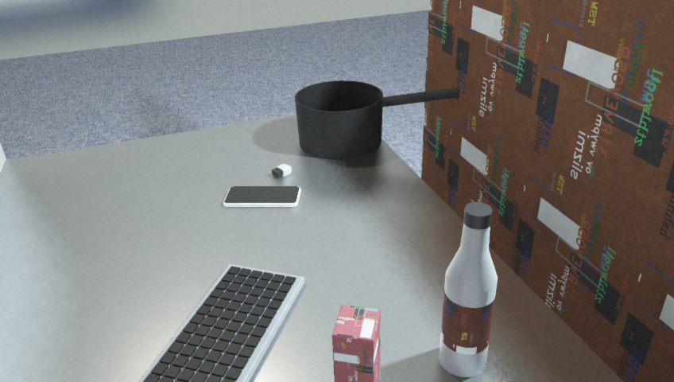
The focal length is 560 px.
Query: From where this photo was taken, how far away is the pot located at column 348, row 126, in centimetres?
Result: ~120.4 cm
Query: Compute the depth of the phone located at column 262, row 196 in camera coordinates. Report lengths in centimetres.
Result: ~110.0 cm
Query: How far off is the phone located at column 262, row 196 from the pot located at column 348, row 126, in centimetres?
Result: ~25.0 cm
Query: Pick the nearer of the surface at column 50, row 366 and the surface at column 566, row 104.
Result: the surface at column 50, row 366
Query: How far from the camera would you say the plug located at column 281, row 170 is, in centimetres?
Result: ~117.9 cm
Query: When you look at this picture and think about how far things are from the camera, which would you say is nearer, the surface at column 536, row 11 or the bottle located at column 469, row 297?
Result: the bottle located at column 469, row 297
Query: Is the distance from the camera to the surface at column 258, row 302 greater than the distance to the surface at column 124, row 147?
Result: no
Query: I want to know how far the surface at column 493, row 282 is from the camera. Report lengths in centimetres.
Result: ~64.7 cm
